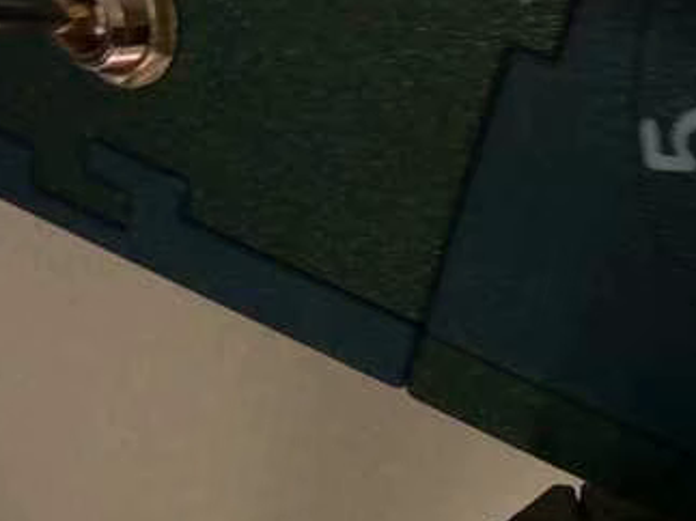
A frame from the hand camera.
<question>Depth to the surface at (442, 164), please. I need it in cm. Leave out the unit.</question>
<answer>12.6</answer>
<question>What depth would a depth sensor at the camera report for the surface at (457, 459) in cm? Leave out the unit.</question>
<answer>22.8</answer>
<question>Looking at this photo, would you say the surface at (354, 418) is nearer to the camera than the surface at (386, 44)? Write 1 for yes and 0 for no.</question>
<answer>0</answer>
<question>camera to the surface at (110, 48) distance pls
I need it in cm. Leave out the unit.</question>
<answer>13.8</answer>
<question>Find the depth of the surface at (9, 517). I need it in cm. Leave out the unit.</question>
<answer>31.0</answer>
